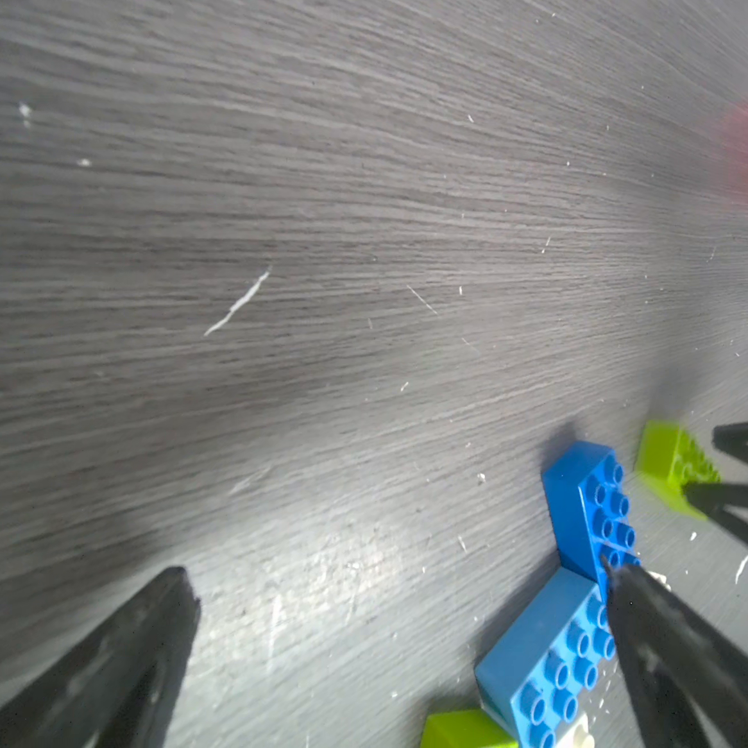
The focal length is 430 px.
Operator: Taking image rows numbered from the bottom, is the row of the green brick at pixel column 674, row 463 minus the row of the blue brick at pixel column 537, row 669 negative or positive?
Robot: Positive
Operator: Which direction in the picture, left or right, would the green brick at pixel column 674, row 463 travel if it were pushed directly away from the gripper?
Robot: Right
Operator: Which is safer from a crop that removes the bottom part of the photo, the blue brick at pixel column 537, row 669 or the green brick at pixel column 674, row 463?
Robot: The green brick
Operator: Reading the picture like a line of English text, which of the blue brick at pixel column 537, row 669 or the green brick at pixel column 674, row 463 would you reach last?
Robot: The green brick
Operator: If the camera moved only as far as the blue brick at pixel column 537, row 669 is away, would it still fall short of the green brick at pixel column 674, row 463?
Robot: Yes
